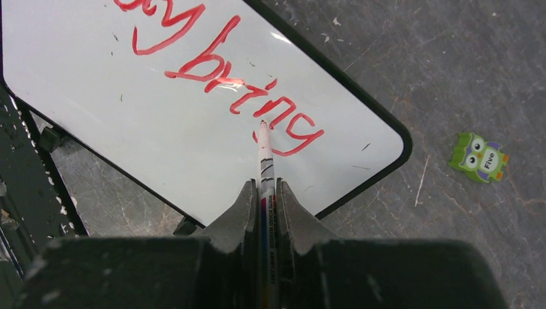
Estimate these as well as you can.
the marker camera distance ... 13cm
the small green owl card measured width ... 7cm
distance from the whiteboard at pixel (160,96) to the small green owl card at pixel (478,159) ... 39cm
